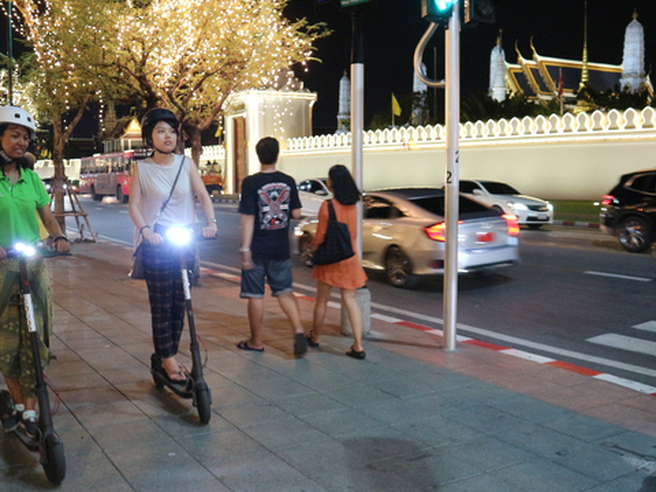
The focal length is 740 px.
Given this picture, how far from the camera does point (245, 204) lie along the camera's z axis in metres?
6.25

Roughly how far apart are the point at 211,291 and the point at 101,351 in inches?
151

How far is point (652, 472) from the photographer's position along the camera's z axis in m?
4.23

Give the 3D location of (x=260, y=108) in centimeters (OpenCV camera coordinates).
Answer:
(-387, -782, 4193)

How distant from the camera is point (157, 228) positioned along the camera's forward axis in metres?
5.09

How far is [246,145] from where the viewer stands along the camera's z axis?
43.7m

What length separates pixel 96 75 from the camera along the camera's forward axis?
14406 mm

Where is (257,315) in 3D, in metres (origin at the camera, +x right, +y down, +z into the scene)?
(-0.65, 0.63, 6.72)

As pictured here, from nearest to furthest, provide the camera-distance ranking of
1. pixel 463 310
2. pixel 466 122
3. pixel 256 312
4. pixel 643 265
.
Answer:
pixel 256 312 → pixel 463 310 → pixel 643 265 → pixel 466 122

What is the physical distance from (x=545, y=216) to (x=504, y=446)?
1685 cm

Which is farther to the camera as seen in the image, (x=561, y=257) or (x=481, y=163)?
(x=481, y=163)

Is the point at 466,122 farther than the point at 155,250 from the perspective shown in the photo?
Yes

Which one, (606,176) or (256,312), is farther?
(606,176)

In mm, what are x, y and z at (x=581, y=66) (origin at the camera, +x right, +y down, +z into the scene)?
(18983, -13465, 55997)

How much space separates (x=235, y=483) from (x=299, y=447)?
63cm

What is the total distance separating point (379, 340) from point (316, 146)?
1235 inches

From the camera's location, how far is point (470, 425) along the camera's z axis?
4937mm

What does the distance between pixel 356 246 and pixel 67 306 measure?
4.34 meters

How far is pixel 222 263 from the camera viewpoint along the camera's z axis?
1459 centimetres

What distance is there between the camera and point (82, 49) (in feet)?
46.5

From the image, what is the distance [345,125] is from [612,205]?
41395 millimetres

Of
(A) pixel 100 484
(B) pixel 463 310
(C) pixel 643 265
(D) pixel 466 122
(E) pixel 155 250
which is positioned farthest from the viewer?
(D) pixel 466 122

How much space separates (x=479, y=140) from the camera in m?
29.1
